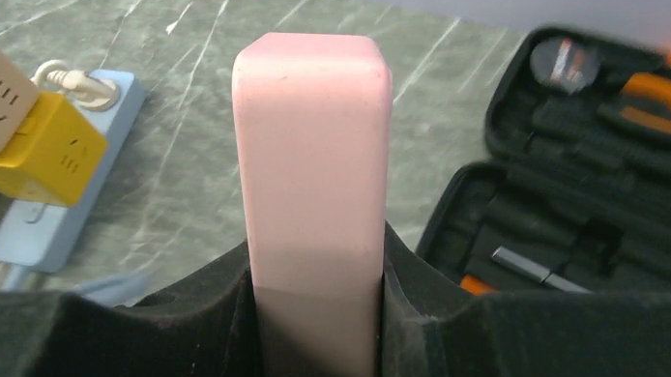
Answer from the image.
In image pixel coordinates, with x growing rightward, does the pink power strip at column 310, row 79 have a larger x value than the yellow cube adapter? yes
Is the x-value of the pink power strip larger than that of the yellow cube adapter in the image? yes
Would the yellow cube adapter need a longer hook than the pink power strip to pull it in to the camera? yes
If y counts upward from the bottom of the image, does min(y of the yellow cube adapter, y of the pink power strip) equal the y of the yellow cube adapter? yes
